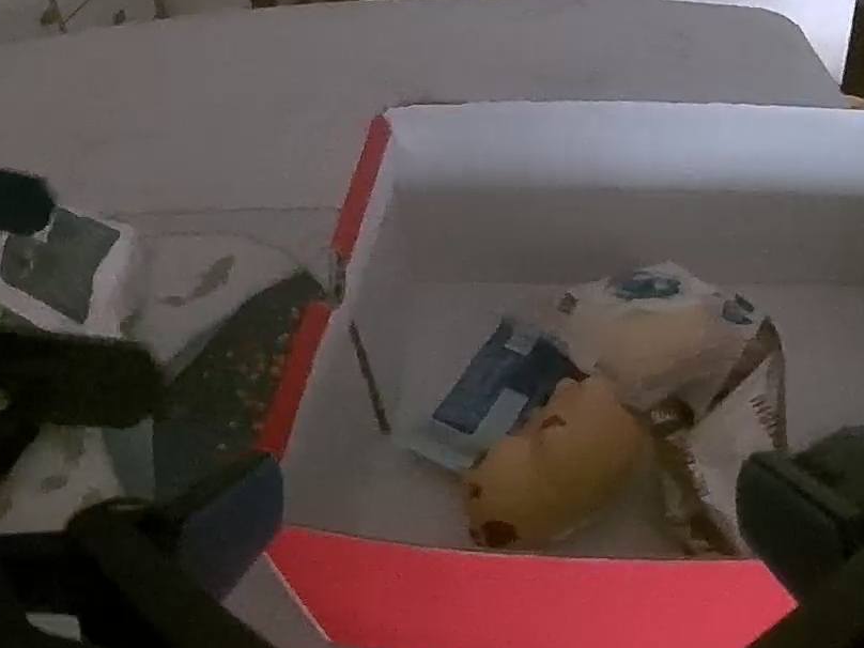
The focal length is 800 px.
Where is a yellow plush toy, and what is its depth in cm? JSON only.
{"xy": [557, 487], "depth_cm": 28.5}
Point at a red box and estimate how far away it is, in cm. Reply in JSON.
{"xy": [530, 599], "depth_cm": 21.8}
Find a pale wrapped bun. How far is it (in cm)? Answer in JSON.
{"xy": [659, 326], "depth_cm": 32.3}
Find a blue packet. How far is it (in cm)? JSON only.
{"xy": [493, 385], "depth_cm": 34.9}
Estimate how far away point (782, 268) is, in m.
0.389
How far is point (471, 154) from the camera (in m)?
0.360
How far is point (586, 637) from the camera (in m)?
0.243
